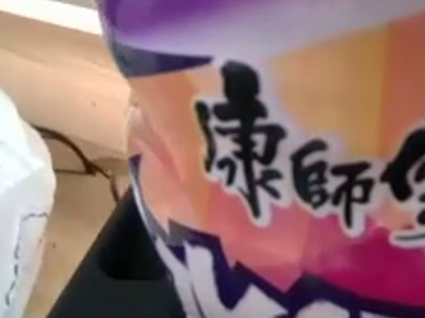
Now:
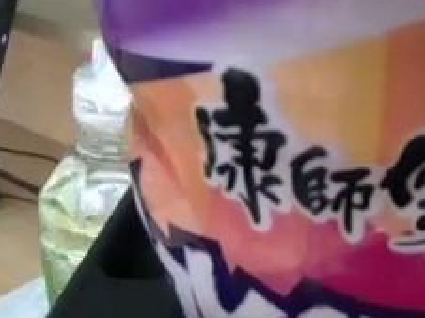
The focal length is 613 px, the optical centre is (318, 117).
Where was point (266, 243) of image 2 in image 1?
moved
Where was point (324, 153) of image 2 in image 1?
moved
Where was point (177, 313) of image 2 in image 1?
on the gripper
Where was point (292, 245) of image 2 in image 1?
moved
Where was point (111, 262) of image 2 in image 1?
on the gripper
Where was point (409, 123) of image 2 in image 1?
moved
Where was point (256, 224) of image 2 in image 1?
moved
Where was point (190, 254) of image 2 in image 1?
on the gripper
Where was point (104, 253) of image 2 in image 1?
on the gripper
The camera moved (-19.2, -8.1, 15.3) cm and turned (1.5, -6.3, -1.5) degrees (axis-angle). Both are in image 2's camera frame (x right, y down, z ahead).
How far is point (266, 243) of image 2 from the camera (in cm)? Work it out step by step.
In image 1: it moved, so can't triangulate
Depth: about 6.2 cm
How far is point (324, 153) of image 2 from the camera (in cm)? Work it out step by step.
In image 1: it moved, so can't triangulate
Depth: about 5.5 cm
